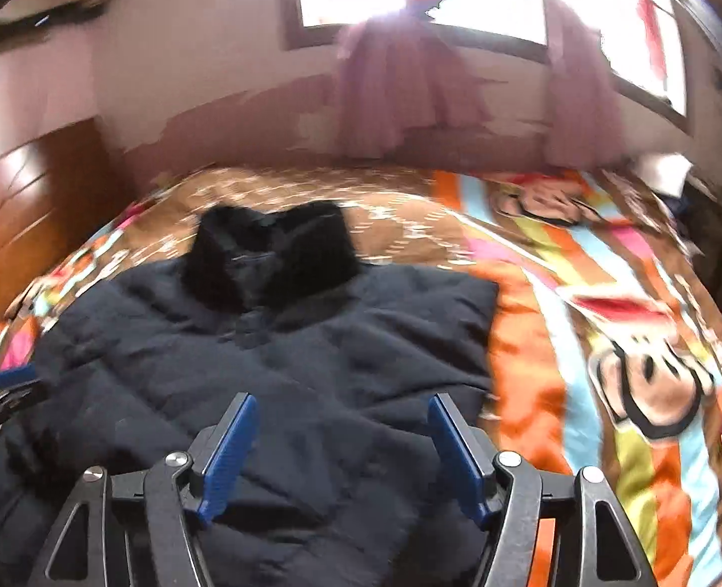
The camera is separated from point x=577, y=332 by 12 in.
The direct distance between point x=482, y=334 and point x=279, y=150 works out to 38 in.
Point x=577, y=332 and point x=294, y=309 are 13 in apart.
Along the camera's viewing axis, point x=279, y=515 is 5 in out.
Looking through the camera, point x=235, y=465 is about 3 in away.
